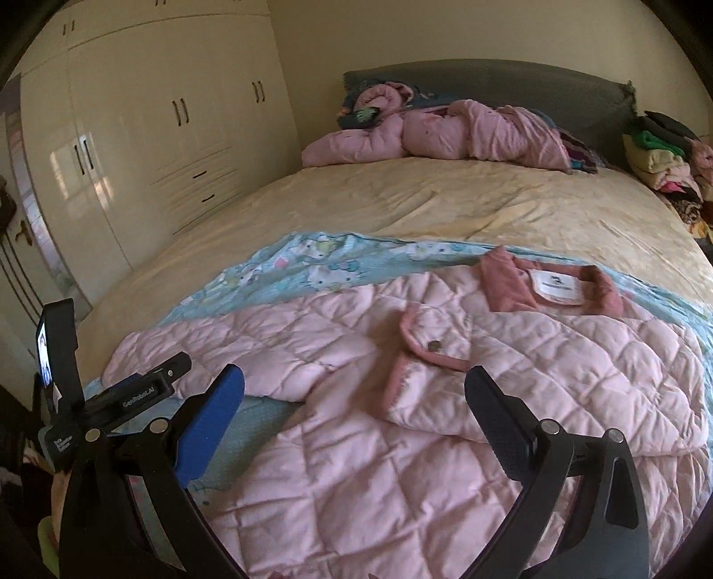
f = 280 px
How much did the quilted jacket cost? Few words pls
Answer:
Can't tell from the photo.
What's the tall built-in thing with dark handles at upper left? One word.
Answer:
Wardrobe
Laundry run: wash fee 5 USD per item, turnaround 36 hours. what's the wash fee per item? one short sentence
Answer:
The wash fee is 5 USD per item.
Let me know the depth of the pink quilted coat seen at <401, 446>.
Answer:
about 20.8 centimeters
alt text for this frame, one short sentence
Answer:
A pink quilted jacket lies spread out on a bed in front of two black gripper jaws.
